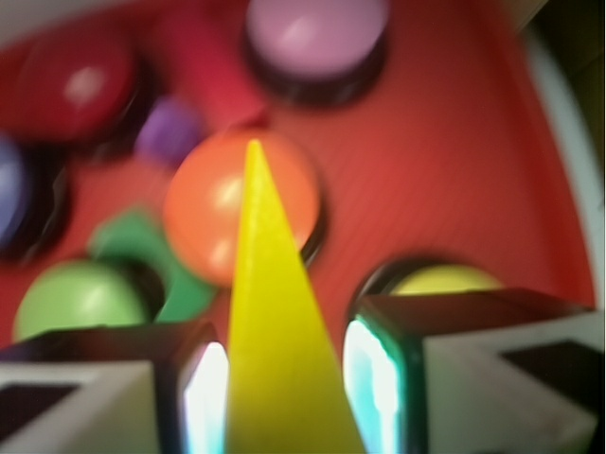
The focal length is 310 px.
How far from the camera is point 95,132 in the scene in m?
0.17

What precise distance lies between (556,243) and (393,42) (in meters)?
0.16

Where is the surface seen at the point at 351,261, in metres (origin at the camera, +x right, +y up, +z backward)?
(0.037, -0.017, -0.179)

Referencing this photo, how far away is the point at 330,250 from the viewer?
0.18 m

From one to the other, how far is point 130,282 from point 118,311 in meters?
0.01

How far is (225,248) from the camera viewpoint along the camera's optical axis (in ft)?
0.48

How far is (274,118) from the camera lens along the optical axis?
18.7 cm

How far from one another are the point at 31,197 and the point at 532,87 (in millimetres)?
294

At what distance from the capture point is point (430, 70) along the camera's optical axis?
0.616 ft

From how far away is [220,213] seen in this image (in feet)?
0.49

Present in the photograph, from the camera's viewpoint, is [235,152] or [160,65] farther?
[160,65]

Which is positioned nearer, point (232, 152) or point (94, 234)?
point (232, 152)

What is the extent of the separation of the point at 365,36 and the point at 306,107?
0.160 feet

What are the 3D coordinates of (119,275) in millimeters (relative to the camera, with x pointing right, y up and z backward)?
(-85, -22, -154)

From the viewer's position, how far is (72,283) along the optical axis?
0.500 feet

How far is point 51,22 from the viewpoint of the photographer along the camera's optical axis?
0.18 metres

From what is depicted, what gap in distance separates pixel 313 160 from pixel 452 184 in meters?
0.08

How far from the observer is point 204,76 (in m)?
0.18

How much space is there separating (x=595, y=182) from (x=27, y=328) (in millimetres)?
350

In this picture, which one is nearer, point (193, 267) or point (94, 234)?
point (193, 267)

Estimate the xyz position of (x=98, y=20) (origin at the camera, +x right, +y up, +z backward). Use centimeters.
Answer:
(-12.2, 13.7, -18.6)
